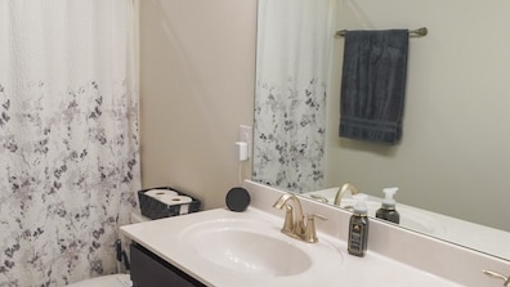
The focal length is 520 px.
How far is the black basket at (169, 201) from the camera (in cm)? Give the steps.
Edge pixels: (139, 209), (199, 200)
Real size ≈ 27.5 cm
Size in the image = √((199 - 139)² + (209 - 200)²) = 61 px
Distance = focal length · real size / size in the image = 520 · 27.5 / 61 = 234.4 cm
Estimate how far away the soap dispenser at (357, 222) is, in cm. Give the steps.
Edge pixels: (361, 194), (357, 258)
Real size ≈ 19.3 cm
Size in the image = √((361 - 357)² + (258 - 194)²) = 64 px
Distance = focal length · real size / size in the image = 520 · 19.3 / 64 = 156.8 cm
